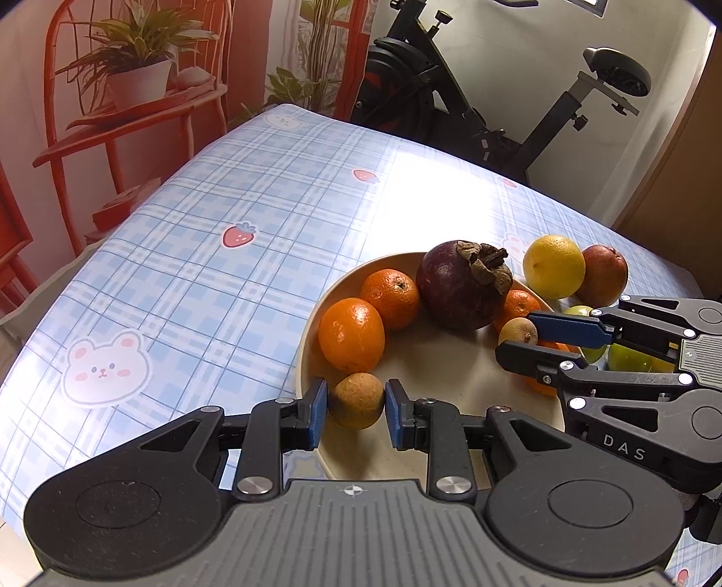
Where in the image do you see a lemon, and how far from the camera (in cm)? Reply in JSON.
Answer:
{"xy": [554, 266], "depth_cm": 23.7}

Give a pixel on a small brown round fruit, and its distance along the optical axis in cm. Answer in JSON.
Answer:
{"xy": [357, 399], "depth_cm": 13.6}

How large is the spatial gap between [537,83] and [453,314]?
4.046ft

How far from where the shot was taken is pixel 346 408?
0.137 meters

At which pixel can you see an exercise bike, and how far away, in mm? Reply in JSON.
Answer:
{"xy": [450, 90], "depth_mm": 880}

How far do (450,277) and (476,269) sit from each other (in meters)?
0.016

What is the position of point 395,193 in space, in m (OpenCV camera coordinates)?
(0.044, -0.115, 0.329)

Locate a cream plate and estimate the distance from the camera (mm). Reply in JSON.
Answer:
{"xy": [442, 375], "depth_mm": 200}

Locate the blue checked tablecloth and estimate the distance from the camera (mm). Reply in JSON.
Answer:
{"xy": [217, 289], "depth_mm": 215}

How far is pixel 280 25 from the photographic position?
0.590 meters

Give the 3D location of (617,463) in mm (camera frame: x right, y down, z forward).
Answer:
(62, 37, 54)

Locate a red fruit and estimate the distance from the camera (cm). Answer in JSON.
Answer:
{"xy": [605, 275], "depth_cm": 24.7}

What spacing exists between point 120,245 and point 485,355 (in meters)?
0.289

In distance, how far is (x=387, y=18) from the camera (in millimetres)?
858

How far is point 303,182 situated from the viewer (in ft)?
1.027

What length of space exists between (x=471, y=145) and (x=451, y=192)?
753 millimetres

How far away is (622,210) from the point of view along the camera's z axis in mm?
595

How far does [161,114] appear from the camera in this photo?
0.540 meters

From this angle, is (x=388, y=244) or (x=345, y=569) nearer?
(x=345, y=569)

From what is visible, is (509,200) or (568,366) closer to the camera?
(568,366)

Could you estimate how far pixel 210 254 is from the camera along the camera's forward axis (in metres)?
0.233

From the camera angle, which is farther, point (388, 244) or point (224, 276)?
point (388, 244)

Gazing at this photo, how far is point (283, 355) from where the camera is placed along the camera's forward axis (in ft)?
0.635
